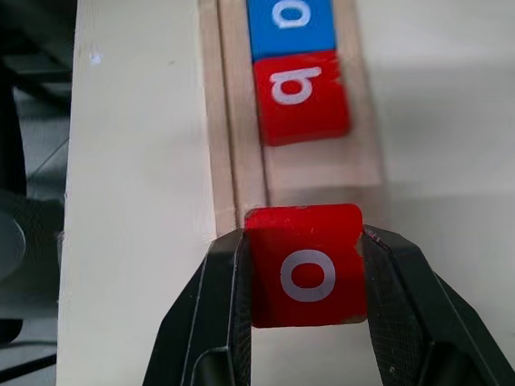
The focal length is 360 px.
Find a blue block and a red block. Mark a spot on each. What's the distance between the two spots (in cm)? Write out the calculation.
Blue block: pixel (286, 27), depth ≈ 13.5 cm
Red block: pixel (300, 90), depth ≈ 13.1 cm
Gap in the image plane ≈ 2.6 cm
Depth gap = 13.5 - 13.1 = 0.4 cm
Total distance = √(gap in the image plane² + depth gap²) = √(2.6² + 0.4²) = 2.6 cm
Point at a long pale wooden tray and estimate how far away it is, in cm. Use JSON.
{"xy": [339, 170], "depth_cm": 13.3}
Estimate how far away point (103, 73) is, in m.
0.145
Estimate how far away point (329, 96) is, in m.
0.130
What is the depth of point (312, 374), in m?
0.095
